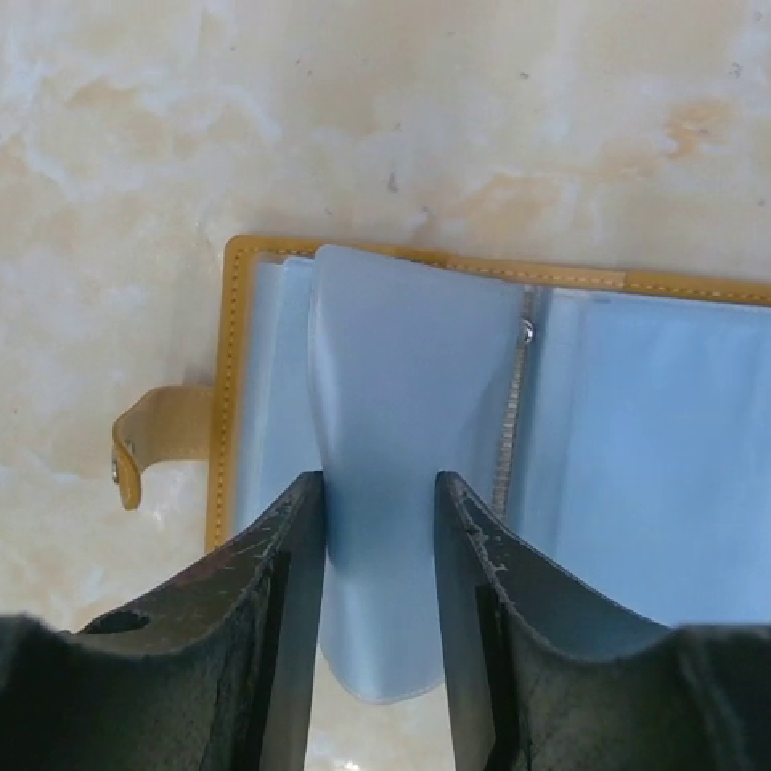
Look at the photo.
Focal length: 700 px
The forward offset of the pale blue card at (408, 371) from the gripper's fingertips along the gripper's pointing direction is 2.6 cm.
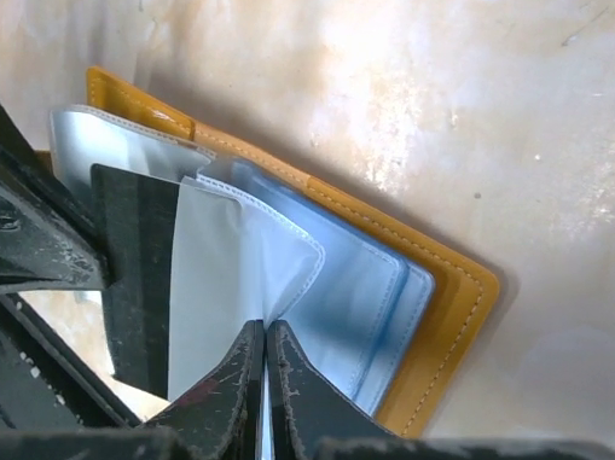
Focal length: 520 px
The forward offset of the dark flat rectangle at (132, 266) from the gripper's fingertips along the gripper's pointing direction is 2.7 cm.
